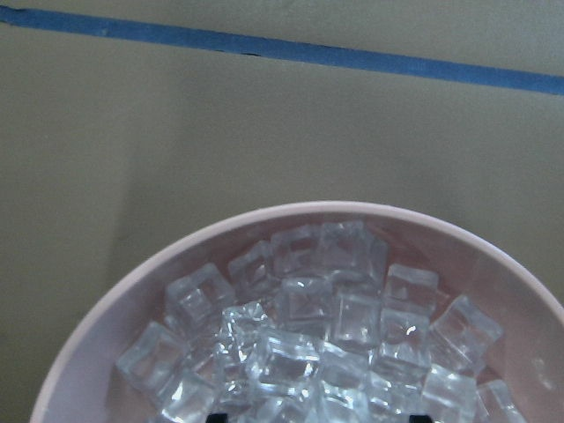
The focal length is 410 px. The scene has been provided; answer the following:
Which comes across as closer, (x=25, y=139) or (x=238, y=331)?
(x=238, y=331)

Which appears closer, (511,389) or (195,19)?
(511,389)

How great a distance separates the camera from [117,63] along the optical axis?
217mm

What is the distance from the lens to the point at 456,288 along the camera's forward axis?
0.181 m

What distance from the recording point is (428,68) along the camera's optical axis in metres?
0.226

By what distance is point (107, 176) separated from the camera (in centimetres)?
22.1

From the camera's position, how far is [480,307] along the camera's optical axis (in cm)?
17.7

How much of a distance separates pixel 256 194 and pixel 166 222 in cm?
5.2

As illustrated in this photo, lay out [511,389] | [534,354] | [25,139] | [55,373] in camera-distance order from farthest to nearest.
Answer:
[25,139] > [511,389] > [534,354] > [55,373]

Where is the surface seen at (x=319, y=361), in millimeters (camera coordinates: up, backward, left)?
(-64, -172, -15)

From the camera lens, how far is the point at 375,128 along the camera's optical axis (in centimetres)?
22.6

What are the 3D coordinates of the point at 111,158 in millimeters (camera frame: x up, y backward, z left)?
(28, -220, 93)

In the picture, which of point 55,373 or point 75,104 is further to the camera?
point 75,104

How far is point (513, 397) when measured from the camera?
18.1 centimetres

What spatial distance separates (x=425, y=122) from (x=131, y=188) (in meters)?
0.166

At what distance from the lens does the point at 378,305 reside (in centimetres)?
17.7

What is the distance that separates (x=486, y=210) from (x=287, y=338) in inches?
5.52

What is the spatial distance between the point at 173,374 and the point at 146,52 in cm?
16.3

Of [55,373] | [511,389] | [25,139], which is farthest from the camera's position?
[25,139]

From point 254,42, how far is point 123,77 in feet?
0.237

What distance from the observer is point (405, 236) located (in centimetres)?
16.0

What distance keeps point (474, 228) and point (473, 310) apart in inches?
2.75

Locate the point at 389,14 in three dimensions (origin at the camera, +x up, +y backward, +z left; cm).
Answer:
(10.7, -22.2, -5.8)
